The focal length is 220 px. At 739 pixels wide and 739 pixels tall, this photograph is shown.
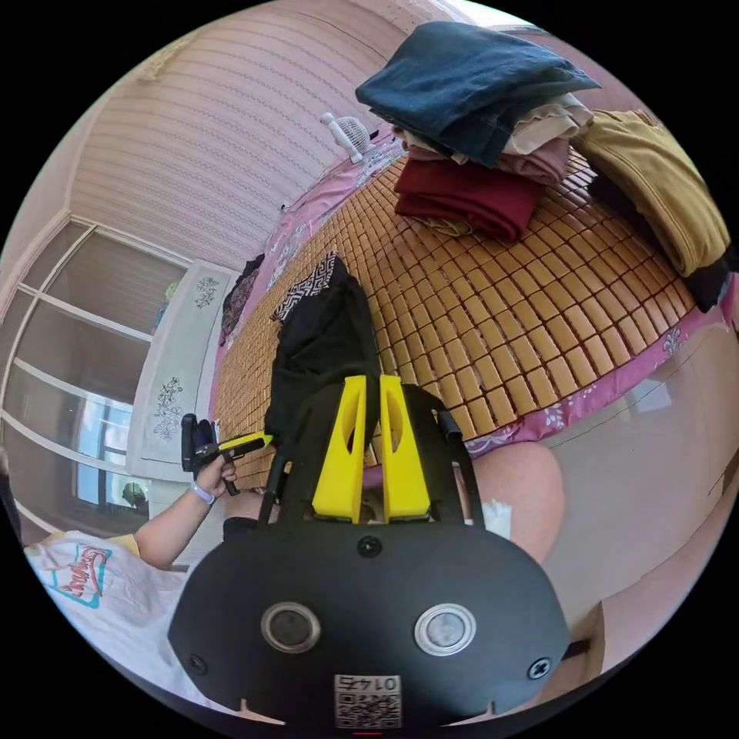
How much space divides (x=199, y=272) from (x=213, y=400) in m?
1.31

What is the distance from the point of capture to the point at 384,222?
43.9 cm

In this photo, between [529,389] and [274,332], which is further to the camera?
[274,332]

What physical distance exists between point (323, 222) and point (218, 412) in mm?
1106

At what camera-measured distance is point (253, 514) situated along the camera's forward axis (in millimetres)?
473

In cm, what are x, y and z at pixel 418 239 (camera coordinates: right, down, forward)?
(8.7, -25.3, 34.6)

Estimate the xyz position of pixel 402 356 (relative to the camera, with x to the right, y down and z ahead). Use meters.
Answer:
(0.045, -0.030, 0.310)

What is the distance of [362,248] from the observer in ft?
1.53

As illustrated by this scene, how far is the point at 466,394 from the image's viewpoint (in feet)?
0.78

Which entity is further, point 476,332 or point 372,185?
point 372,185

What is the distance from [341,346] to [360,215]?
0.43 metres

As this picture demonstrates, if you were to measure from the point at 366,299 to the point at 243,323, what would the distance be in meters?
1.01

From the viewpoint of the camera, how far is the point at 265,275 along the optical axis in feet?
3.55

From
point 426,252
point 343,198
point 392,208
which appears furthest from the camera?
point 343,198

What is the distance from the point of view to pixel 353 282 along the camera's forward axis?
416mm

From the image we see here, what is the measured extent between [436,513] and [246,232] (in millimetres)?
2317

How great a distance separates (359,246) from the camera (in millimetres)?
477

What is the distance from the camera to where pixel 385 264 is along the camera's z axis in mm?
391

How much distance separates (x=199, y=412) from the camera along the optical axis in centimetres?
116.9

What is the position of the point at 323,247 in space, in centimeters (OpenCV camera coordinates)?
(-15.4, -41.9, 61.7)

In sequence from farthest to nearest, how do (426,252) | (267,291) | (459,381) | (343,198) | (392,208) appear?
(267,291), (343,198), (392,208), (426,252), (459,381)

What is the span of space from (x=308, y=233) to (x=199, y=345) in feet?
4.03

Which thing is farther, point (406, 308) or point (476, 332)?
point (406, 308)
